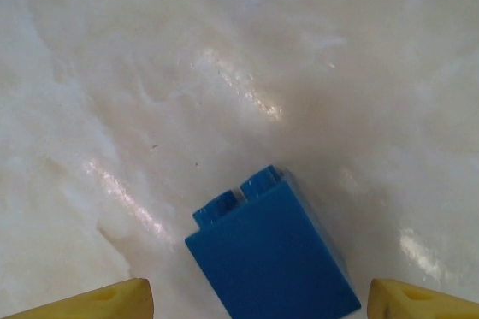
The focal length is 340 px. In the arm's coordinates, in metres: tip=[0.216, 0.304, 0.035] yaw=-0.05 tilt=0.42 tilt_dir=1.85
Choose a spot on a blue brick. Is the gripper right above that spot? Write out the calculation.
Blue brick: pixel (274, 272)
Spot straight below the gripper: (260, 295)
Error right in the image ≈ 0.004 m
Error up in the image ≈ 0.009 m
Image right, in the arm's axes = (cos(yaw), sin(yaw)) = (cos(-0.05), sin(-0.05)) = (0.999, -0.050)
Image up, in the arm's axes = (-sin(yaw), cos(yaw)) = (0.050, 0.999)
Move = error right × image right + error up × image up = 0.004 × (0.999, -0.050) + 0.009 × (0.050, 0.999) = (0.004, 0.009) m
New position = tip + move = (0.216, 0.304) + (0.004, 0.009) = (0.220, 0.313) m
Distance to move = √(0.004² + 0.009²) = 0.010 m
Lined up (within 0.02 m)? 0.010 < 0.02, so yes
